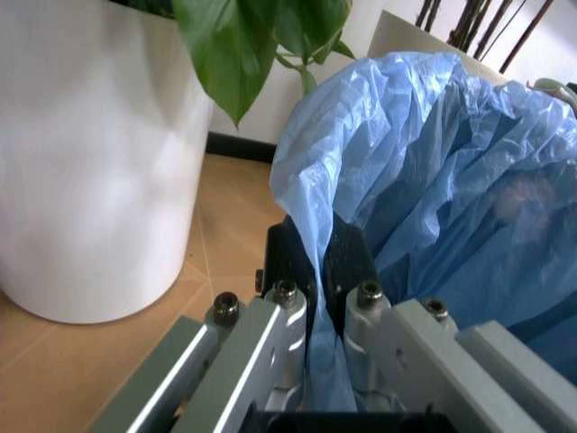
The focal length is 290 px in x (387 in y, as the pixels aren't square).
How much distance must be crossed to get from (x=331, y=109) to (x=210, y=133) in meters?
0.919

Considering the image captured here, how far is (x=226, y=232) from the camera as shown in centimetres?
79.5

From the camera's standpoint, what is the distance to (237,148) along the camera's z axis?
104.0 centimetres

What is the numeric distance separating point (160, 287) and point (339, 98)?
21.22 inches

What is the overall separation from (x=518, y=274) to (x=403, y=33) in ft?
1.872

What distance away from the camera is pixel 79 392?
0.442m

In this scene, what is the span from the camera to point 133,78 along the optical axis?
0.352 m

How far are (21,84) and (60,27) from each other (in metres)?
0.075

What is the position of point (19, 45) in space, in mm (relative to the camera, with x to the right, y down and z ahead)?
(-283, -136, 309)

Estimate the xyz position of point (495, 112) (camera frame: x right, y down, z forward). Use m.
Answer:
(0.120, -0.045, 0.168)

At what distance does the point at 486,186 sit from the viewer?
18.0 cm

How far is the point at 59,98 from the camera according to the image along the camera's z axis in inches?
13.27

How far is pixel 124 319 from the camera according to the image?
0.539 m

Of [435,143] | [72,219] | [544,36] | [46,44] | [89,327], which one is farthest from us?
[544,36]

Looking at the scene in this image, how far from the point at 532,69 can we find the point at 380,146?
5.865 ft

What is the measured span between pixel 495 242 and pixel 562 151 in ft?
0.170

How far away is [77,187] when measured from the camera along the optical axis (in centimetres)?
39.1

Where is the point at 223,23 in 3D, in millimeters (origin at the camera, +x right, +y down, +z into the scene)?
(-67, -154, 309)

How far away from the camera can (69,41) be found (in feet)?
1.024

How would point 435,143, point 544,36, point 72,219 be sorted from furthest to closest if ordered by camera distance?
point 544,36
point 72,219
point 435,143

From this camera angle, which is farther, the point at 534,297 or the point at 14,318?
the point at 14,318

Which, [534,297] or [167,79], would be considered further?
[167,79]

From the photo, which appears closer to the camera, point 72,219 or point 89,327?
point 72,219
